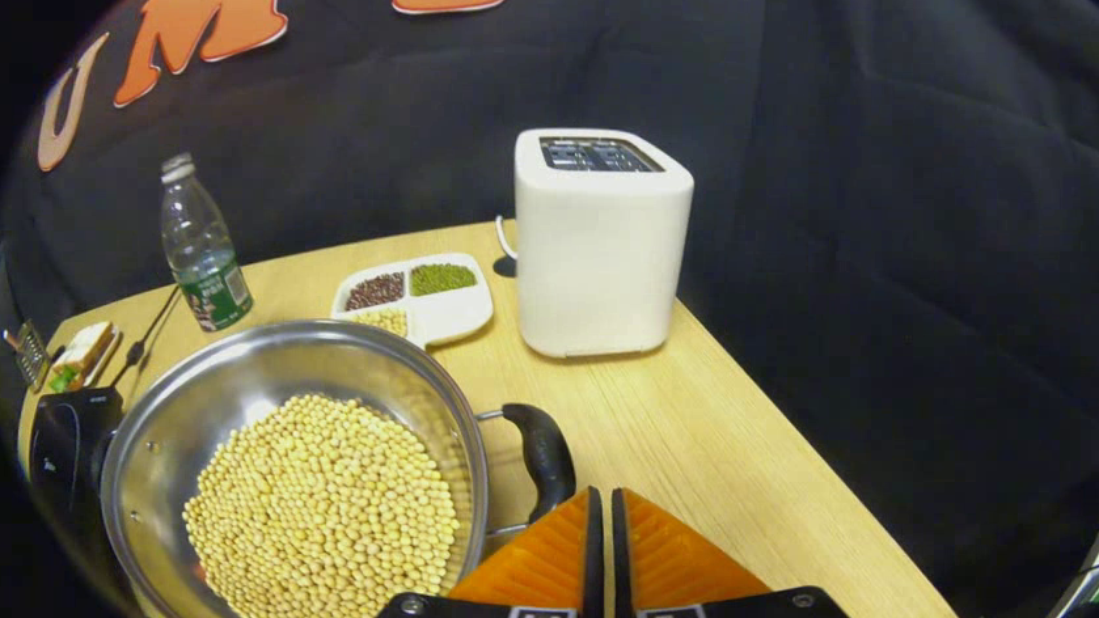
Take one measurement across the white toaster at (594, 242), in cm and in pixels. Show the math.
Physical span ≈ 12.1 cm
Endpoints: (516, 242), (684, 242)
Span in pixels = 684 - 516 = 168 px
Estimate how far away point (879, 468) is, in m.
0.584
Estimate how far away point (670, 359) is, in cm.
35.7
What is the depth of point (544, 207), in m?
0.267
